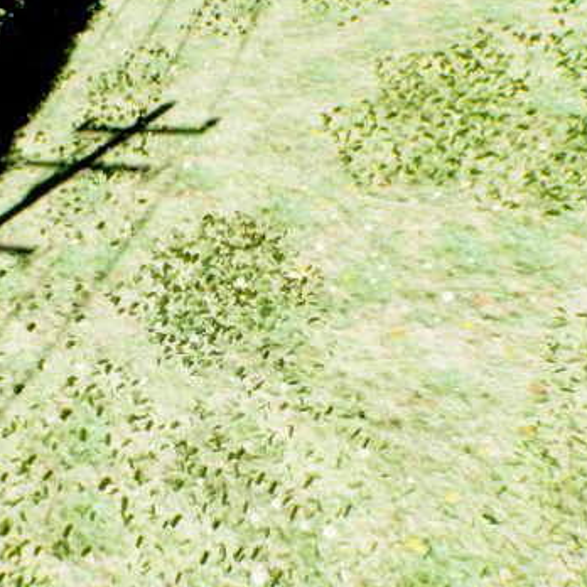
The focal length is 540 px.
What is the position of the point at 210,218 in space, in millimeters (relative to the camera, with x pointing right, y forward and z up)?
(-935, 5894, 798)

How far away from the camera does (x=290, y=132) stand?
6656 millimetres

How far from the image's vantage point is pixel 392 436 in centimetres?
409

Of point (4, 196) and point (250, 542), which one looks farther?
point (4, 196)

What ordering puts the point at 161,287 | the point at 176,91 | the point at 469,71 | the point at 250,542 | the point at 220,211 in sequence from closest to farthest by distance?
1. the point at 250,542
2. the point at 161,287
3. the point at 220,211
4. the point at 469,71
5. the point at 176,91

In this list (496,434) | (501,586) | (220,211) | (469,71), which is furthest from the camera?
(469,71)

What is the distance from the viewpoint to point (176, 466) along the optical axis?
4.09m

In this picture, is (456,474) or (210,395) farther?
(210,395)

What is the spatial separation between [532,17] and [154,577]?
745cm

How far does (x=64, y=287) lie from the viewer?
5.53m

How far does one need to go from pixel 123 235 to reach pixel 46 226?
1071mm

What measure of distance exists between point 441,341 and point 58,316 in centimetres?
366

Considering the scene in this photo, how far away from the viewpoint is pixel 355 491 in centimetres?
384

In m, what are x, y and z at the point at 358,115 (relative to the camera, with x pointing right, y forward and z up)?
(0.68, 6.66, 2.01)

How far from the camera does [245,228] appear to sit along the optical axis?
18.4ft

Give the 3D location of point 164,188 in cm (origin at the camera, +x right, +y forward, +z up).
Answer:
(-155, 636, 123)

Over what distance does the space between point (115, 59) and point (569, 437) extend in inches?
319

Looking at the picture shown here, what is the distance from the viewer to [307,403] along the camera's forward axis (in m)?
4.33

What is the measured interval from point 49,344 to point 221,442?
2161 mm

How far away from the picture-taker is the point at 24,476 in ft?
13.6

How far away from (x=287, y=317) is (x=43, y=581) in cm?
289

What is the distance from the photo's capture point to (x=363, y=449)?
3979 millimetres
